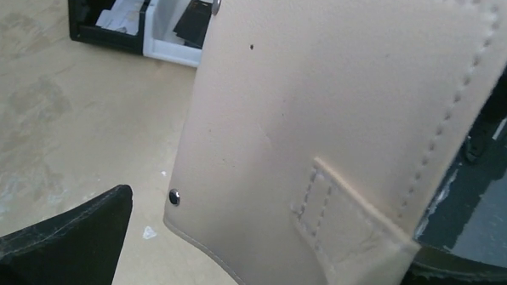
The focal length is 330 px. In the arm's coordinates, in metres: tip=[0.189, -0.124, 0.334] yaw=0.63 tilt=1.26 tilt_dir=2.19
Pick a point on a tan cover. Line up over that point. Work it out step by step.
Tan cover: pixel (347, 75)
Going straight down, the gripper lands at: (220, 193)
Error right in the picture ≈ 0.026 m
Error up in the picture ≈ 0.001 m
Picture right, in the arm's axes = (cos(yaw), sin(yaw)) = (cos(0.63), sin(0.63)) = (0.808, 0.589)
Picture up, in the arm's axes = (-sin(yaw), cos(yaw)) = (-0.589, 0.808)
Move = error right × picture right + error up × picture up = 0.026 × (0.808, 0.589) + 0.001 × (-0.589, 0.808) = (0.020, 0.016) m
Goal = tip + move = (0.189, -0.124) + (0.020, 0.016) = (0.209, -0.108) m
Length of the move = √(0.020² + 0.016²) = 0.026 m
Lined up before moving (within 0.02 m)? 0.026 ≥ 0.02, so no
